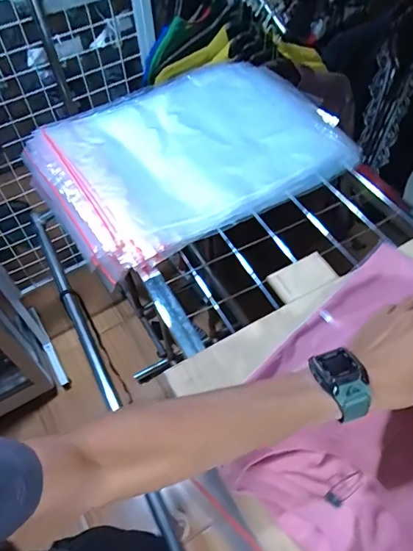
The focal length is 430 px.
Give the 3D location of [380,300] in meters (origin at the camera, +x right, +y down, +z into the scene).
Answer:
(0.206, 0.030, 0.510)

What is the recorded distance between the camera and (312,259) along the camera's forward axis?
571 mm

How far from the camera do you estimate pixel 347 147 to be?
687mm

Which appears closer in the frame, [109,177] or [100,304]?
[109,177]

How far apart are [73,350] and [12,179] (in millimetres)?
835

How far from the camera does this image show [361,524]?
14.96 inches

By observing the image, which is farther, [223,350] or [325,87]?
[325,87]

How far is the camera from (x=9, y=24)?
828 millimetres

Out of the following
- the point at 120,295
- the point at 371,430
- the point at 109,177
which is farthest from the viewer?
the point at 120,295

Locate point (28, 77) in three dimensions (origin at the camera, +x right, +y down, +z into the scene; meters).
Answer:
(-0.388, -0.431, 0.939)

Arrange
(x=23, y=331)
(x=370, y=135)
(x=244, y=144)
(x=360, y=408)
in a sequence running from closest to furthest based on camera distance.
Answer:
(x=360, y=408), (x=244, y=144), (x=370, y=135), (x=23, y=331)

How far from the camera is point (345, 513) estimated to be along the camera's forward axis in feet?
1.267

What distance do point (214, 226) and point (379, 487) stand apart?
37.2 centimetres

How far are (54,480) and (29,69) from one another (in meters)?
0.888

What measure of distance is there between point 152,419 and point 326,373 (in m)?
0.159

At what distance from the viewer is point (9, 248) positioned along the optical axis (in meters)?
1.240

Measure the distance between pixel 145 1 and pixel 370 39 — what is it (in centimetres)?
55.2

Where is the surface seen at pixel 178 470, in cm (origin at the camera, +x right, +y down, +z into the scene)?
(-2.4, 16.8, 37.1)

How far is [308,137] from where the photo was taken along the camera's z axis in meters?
0.725

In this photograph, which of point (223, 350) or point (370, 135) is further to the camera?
point (370, 135)

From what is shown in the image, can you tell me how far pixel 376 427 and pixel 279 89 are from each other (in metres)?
0.637

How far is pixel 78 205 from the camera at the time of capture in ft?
2.039

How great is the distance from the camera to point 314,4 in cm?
118.3
